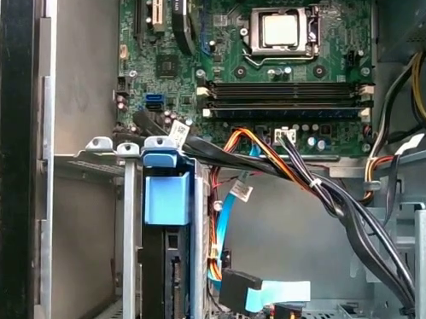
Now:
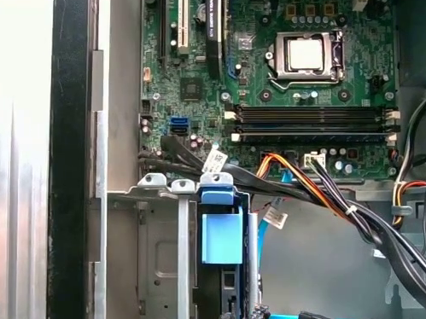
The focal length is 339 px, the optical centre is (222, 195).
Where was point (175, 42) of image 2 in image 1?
[150, 19]
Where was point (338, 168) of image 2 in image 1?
[311, 144]
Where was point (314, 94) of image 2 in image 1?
[288, 70]
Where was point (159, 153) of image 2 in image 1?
[133, 128]
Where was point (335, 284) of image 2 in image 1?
[308, 261]
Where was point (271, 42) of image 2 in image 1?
[247, 18]
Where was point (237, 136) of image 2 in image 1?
[208, 111]
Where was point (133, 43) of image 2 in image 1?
[109, 20]
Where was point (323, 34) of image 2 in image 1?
[298, 9]
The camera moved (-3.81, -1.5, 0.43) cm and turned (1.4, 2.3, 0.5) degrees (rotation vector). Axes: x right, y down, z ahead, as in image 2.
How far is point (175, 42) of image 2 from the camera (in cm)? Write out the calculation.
Same point in image 1: (150, 19)
Lens distortion: small
Corrected for the turn = (150, 19) rotated by (-1.4, -2.3, -0.5) degrees = (135, 28)
Parallax in x = 135 - 175 = -40 px
Pixels from centre = 135 - 222 = -87 px
Depth = (focal length * move right - pixels from centre * move ahead) / parallax = (339 * (-3.81) - (-87) * 0.43) / (-40) = (-1291.59 - (-37.41)) / (-40) = -1254.18 / (-40) = 31.4 cm
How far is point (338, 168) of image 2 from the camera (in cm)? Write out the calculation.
Same point in image 1: (311, 144)
Lens distortion: small
Corrected for the turn = (311, 144) rotated by (-1.4, -2.3, -0.5) degrees = (296, 152)
Parallax in x = 296 - 338 = -42 px
Pixels from centre = 296 - 222 = 74 px
Depth = (focal length * move right - pixels from centre * move ahead) / parallax = (339 * (-3.81) - 74 * 0.43) / (-42) = (-1291.59 - 31.82) / (-42) = -1323.41 / (-42) = 31.5 cm
